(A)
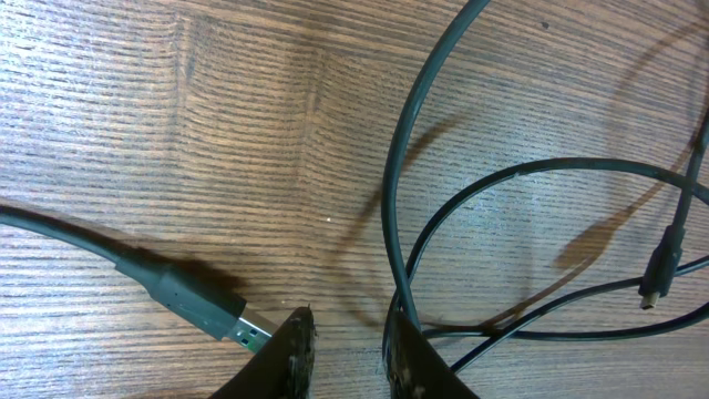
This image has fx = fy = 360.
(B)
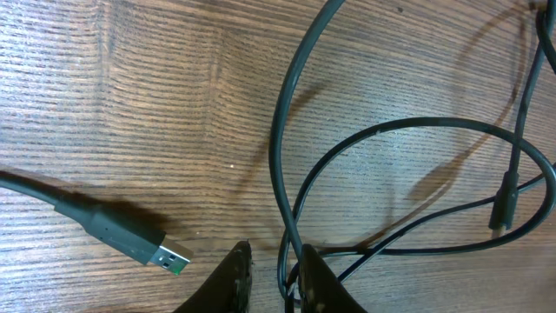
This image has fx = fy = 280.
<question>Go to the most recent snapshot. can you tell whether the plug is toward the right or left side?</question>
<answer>left</answer>
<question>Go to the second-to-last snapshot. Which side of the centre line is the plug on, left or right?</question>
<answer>right</answer>
